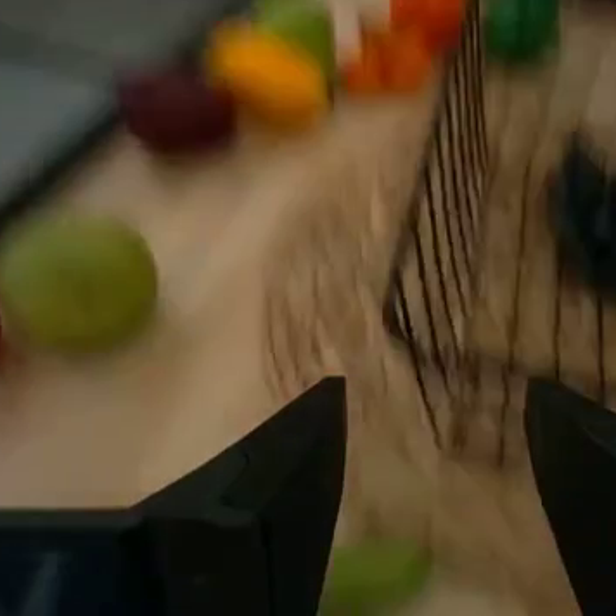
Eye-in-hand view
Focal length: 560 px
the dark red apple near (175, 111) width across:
3.0 in
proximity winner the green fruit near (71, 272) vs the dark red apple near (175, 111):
the green fruit
